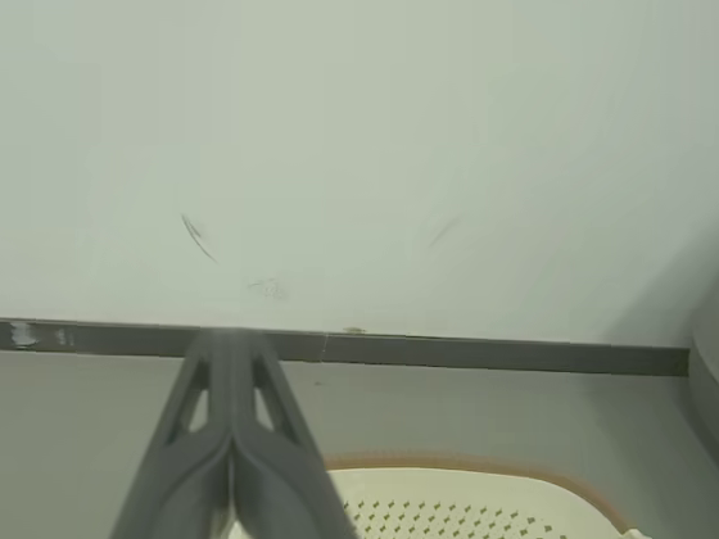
Depth of the spot at pixel [13, 25] from the viewer? Answer in m. A rough figure will do. Answer: Approximately 0.47 m
I'm trying to figure out if the spot at pixel [420, 66] or the spot at pixel [147, 297] is closer to the camera. Which? Answer: The spot at pixel [420, 66]
Say whether the spot at pixel [428, 321] sits closer to the lens than the spot at pixel [330, 155] does. Answer yes or no. Answer: No
the camera and the spot at pixel [304, 145] more than 0.3 m apart? Answer yes or no. Answer: Yes
From the camera, how far is the spot at pixel [536, 12]? Answer in m. A rough figure will do. Answer: Approximately 0.54 m
Distance of the spot at pixel [420, 66] relative to the spot at pixel [330, 155]? Answer in m. A rough figure will do. Answer: Approximately 0.11 m
Please compute the straight-line distance between the spot at pixel [13, 25] and the spot at pixel [428, 321]. Answer in m. A rough figure will do. Answer: Approximately 0.53 m
